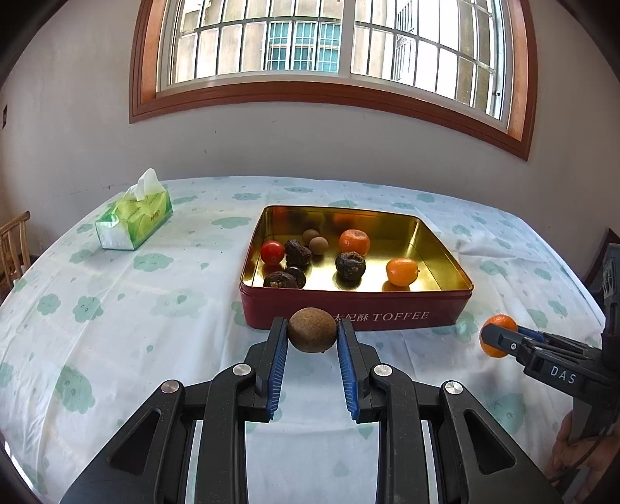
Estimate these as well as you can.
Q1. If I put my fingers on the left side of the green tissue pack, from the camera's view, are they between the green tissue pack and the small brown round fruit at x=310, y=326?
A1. no

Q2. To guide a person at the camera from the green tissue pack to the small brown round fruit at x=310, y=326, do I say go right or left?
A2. right

